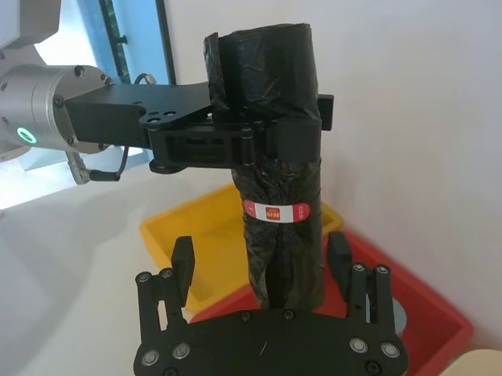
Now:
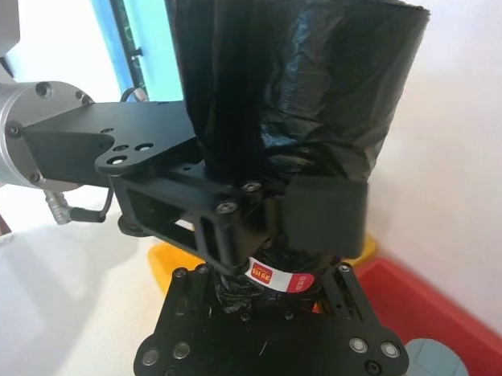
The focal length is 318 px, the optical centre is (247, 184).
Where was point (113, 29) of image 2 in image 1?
[96, 15]
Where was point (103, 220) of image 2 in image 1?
[118, 179]
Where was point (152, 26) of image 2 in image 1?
[138, 15]
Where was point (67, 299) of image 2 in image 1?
[62, 269]
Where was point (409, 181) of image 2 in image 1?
[369, 164]
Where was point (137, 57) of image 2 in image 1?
[121, 45]
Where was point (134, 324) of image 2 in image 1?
[127, 290]
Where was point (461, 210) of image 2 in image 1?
[408, 188]
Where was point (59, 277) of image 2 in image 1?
[53, 250]
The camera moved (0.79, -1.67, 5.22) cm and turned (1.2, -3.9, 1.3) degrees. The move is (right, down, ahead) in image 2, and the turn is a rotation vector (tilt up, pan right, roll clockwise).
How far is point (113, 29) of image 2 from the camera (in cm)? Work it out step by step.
Same point in image 1: (96, 15)
Lens distortion: small
With the camera's turn undone = (96, 15) rotated by (-1.2, 3.9, -1.3) degrees = (120, 31)
Disparity in x = 120 - 113 = 7 px, too small to triangulate
Depth ≈ 134.8 cm
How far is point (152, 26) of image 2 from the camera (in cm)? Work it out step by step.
Same point in image 1: (138, 15)
Lens distortion: small
With the camera's turn undone = (138, 15) rotated by (-1.2, 3.9, -1.3) degrees = (159, 29)
Disparity in x = 159 - 152 = 7 px, too small to triangulate
Depth ≈ 104.3 cm
